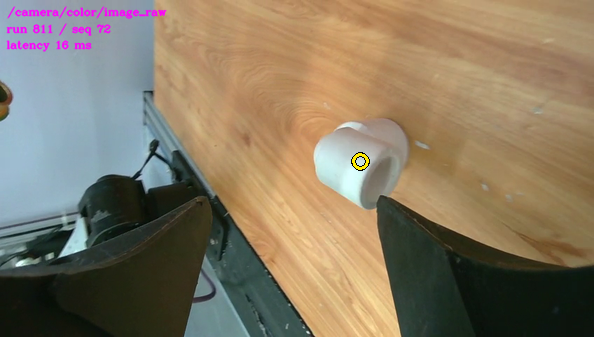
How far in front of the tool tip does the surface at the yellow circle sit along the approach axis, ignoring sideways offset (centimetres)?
1.1

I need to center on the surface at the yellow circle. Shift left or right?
right

